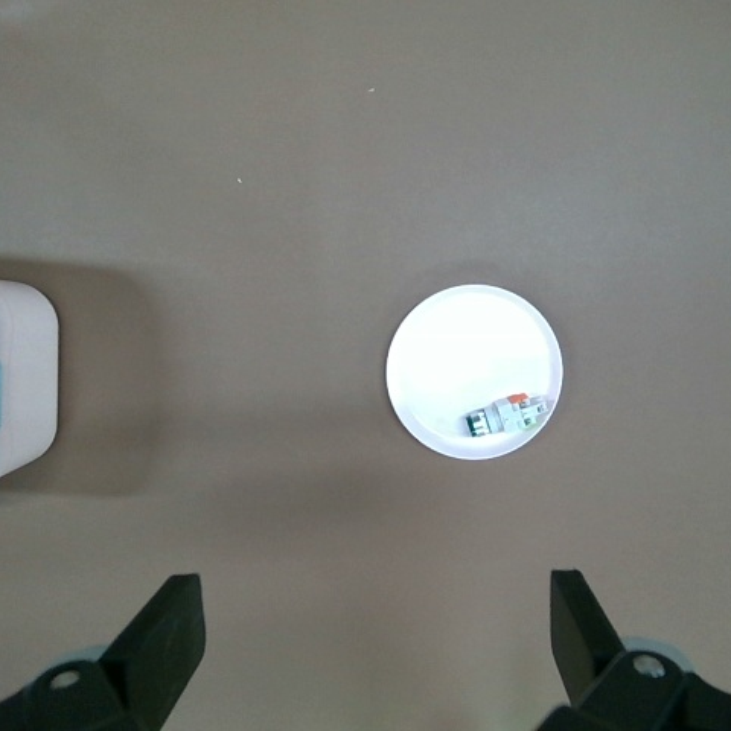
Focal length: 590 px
The distance from the camera to the white plate comes out to sixty-three centimetres.
The width across the white plate works out to eighteen centimetres.
